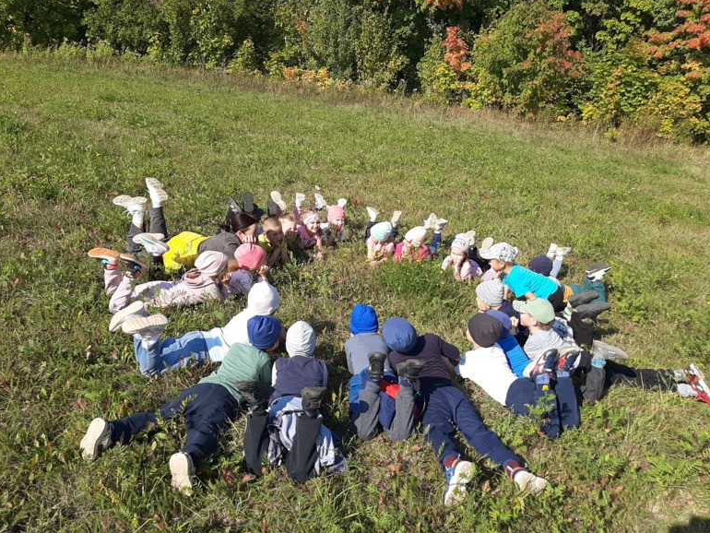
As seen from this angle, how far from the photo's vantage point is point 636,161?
574 inches

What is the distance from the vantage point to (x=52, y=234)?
565cm

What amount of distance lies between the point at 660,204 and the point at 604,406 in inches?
325

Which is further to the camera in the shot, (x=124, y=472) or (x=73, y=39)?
(x=73, y=39)

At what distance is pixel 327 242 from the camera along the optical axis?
6.83m

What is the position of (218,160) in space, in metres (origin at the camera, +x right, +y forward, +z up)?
(-2.89, 9.55, 2.23)

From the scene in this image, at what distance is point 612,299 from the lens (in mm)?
6178

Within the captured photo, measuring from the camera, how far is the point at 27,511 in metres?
2.70

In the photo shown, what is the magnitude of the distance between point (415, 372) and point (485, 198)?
698cm

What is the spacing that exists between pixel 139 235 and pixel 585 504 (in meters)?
4.88

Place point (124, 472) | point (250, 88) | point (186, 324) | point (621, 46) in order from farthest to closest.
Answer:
point (621, 46)
point (250, 88)
point (186, 324)
point (124, 472)

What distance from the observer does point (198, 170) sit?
873 cm

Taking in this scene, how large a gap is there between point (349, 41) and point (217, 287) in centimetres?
2303

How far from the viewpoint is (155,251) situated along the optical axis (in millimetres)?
5075

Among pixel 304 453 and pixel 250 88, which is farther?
pixel 250 88

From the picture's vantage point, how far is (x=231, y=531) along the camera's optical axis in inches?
110

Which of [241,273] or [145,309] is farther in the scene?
[241,273]

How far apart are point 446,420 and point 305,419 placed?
4.05 feet

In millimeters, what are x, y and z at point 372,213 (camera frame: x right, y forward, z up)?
(270, 6818, 798)

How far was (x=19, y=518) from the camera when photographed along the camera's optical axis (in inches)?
104

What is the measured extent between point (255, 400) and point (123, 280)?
2501 mm

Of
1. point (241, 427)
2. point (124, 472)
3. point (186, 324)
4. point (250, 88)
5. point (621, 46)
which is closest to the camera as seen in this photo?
point (124, 472)

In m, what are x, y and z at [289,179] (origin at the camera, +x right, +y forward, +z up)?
(-1.31, 9.14, 1.76)
